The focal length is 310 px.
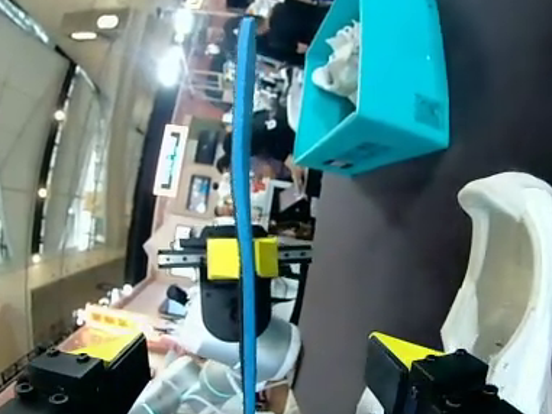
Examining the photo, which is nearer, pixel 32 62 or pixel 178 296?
pixel 178 296

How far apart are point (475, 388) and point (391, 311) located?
16.01 inches

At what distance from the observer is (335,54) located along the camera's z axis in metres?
0.559

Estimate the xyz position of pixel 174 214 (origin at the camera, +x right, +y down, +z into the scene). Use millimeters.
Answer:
(-2294, 165, 6660)

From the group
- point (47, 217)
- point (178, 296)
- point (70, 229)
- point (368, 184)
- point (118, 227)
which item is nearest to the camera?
point (368, 184)

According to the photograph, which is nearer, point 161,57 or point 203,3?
point 203,3

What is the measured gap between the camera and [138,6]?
4890mm

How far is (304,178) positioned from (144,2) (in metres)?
5.662

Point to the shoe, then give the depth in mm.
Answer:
[513, 291], 179 mm

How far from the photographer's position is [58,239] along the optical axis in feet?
17.382

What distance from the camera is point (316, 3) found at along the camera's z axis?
2.411 metres

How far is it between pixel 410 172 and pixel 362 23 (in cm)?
23.6

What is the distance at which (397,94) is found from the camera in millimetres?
342

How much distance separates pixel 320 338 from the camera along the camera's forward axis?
2.312ft

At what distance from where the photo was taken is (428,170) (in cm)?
40.3

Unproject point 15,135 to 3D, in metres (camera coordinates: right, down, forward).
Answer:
(-4.694, -1.423, 3.935)

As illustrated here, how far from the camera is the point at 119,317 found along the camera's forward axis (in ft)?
15.230

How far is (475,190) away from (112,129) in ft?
23.860

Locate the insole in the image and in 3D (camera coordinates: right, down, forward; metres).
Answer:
(242, 204), at (-0.016, -0.001, 0.150)
